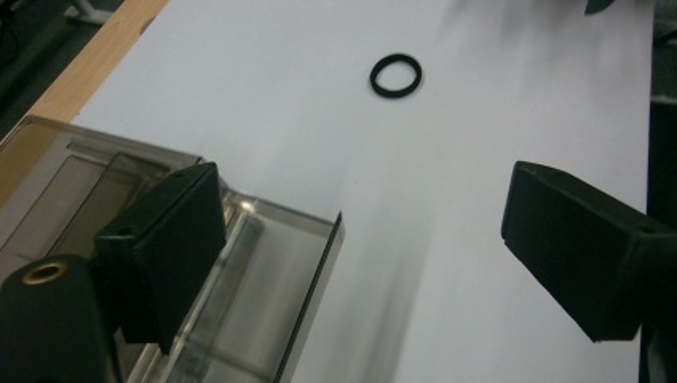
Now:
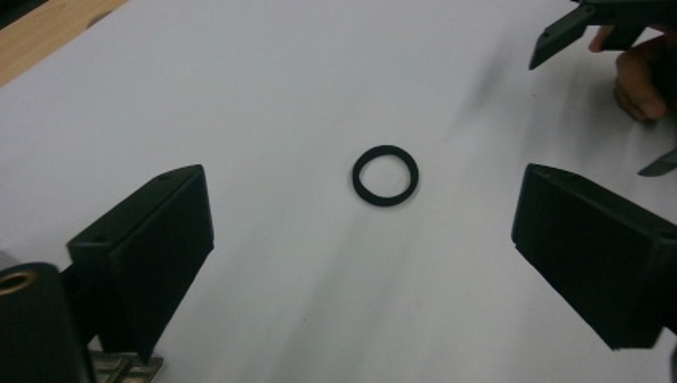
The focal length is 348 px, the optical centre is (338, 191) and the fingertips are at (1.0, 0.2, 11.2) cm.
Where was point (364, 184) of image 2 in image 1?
[380, 84]
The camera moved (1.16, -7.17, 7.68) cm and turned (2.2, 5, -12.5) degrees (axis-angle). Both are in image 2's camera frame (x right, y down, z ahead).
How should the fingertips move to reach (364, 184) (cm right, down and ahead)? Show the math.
Match in image 1: (380, 84)
Lens distortion: small
Corrected for the turn = (380, 84) rotated by (-2.2, -5, 12.5) degrees = (370, 107)
Disparity in y = 107 - 184 = -77 px
Pixels from centre = 107 - 191 = -84 px
Depth = (focal length * move down - pixels from centre * move ahead) / disparity = (348 * (-7.17) - (-84) * 7.68) / (-77) = (-2495.16 - (-645.12)) / (-77) = -1850.04 / (-77) = 24.0 cm
Right of the camera = (x - centre x) * depth / focal length = (364 - 338) * 24.0 / 348 = 1.8 cm
Down from the camera = (y - centre y) * depth / focal length = (184 - 191) * 24.0 / 348 = -0.5 cm
Offset = (right, down, depth) - fingertips = (1.8, -0.5, 24.0) - (1.0, 0.2, 11.2) = (0.8, -0.7, 12.8) cm
Would closing now pinch that exact spot? no
